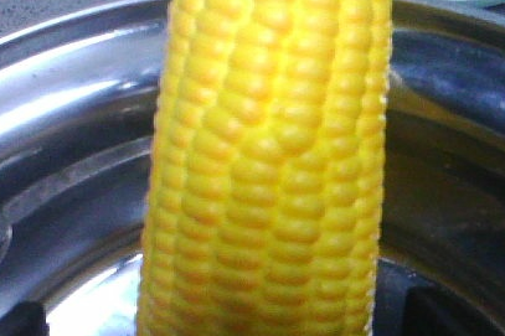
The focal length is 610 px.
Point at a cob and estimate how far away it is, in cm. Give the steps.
Position in the image: (261, 232)
Edges: (148, 200), (380, 215)
Apparent size = √((380 − 148)² + (215 − 200)²) = 232 px
Physical size ≈ 4.1 cm
Distance = focal length × physical size ÷ apparent size = 610 × 4.1 ÷ 232 = 10.8 cm
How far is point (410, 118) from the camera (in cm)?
13.9
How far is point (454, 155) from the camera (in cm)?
13.9
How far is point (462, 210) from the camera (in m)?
0.148
